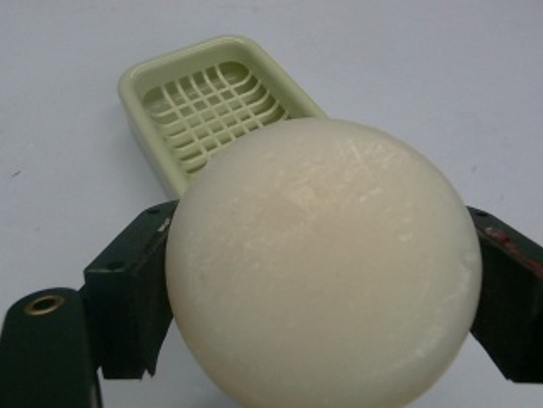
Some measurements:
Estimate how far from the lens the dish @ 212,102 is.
219 mm.

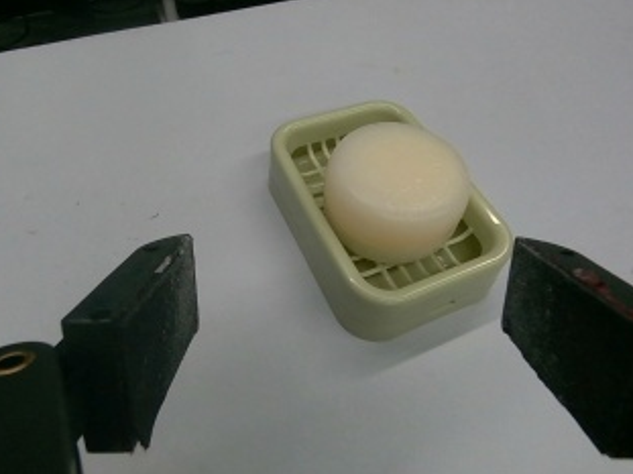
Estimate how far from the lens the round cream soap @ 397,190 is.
191 mm.

